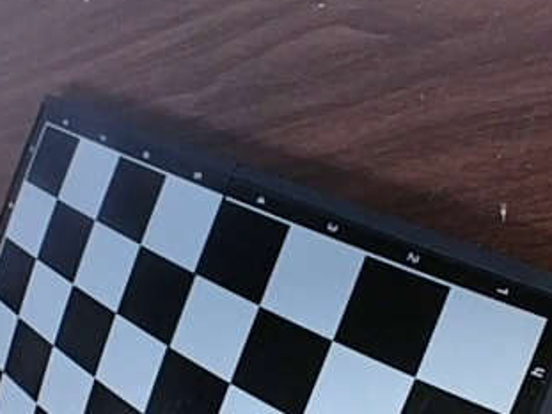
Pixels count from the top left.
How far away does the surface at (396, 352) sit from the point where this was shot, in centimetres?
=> 19.1 centimetres
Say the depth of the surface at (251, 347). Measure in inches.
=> 8.5 inches
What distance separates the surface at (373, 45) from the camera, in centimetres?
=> 23.5 centimetres
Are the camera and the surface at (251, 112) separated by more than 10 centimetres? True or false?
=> true
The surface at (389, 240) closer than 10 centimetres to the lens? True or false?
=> false
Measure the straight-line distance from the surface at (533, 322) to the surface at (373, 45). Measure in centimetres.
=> 12.6 centimetres
